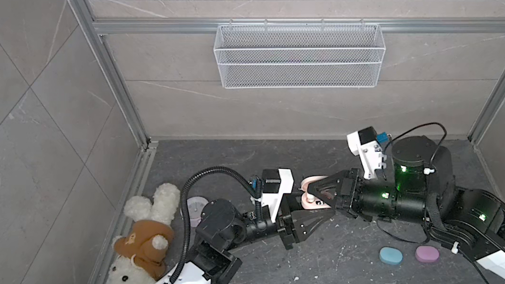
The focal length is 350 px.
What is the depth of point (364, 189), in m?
0.521
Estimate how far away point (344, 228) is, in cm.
100.7
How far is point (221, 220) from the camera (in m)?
0.542
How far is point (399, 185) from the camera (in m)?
0.467
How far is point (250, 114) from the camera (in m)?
1.199
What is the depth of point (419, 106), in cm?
117.0
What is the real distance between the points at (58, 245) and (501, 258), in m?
0.893
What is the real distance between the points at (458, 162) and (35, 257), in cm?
122.0
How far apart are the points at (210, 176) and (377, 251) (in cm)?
61.3
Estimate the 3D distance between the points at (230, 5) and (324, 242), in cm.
68.6
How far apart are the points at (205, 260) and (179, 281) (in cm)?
5.8
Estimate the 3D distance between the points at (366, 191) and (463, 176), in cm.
76.2
